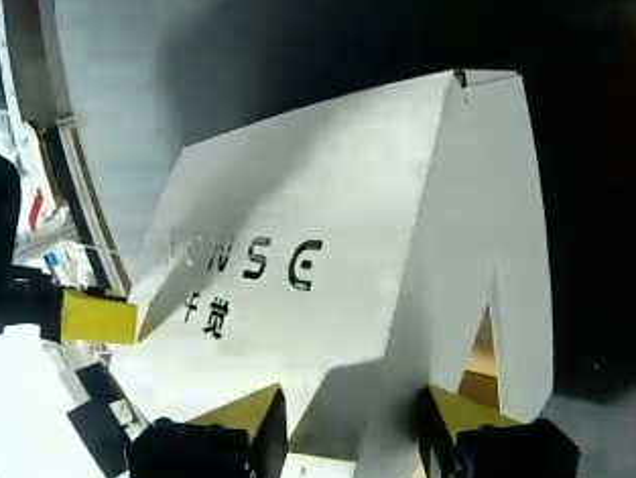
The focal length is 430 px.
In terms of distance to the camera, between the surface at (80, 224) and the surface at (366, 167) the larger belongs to the surface at (80, 224).
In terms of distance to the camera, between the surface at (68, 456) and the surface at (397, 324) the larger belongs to the surface at (68, 456).
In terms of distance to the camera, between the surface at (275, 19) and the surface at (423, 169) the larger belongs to the surface at (275, 19).
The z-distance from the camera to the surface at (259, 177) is 17.1 cm.
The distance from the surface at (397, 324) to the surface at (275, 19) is 17.8 cm.
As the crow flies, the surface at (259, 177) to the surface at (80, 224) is 127.4 cm.
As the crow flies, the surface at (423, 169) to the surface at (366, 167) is 2.1 cm.
